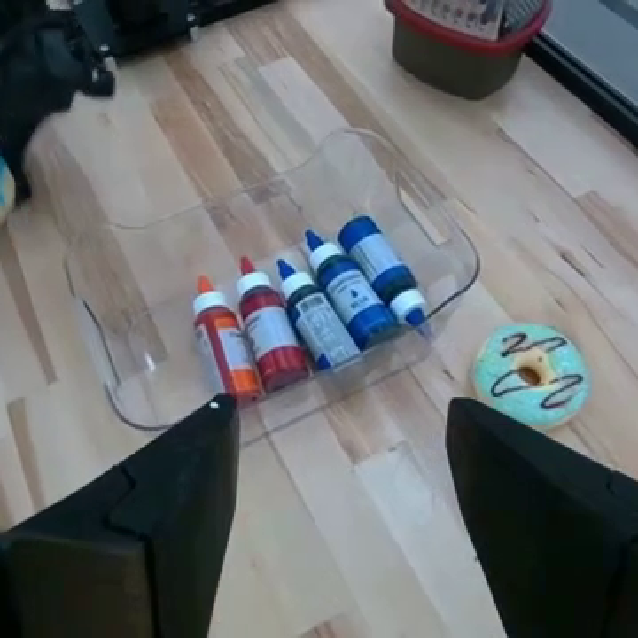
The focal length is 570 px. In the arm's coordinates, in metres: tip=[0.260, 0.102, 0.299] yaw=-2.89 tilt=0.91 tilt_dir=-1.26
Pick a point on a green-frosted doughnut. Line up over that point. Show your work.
Green-frosted doughnut: pixel (530, 376)
Going straight down, the gripper lands at: (346, 599)
Offset right in the image ≈ 0.144 m
Offset up in the image ≈ 0.147 m
Image right, in the arm's axes = (cos(yaw), sin(yaw)) = (cos(-2.89), sin(-2.89)) = (-0.969, -0.249)
Image up, in the arm's axes = (-sin(yaw), cos(yaw)) = (0.249, -0.969)
Move = offset right × image right + offset up × image up = 0.144 × (-0.969, -0.249) + 0.147 × (0.249, -0.969) = (-0.103, -0.178) m
Goal = tip + move = (0.260, 0.102) + (-0.103, -0.178) = (0.157, -0.076) m
Length of the move = √((-0.103)² + (-0.178)²) = 0.206 m
Lined up before moving (within 0.02 m)? 0.206 ≥ 0.02, so no
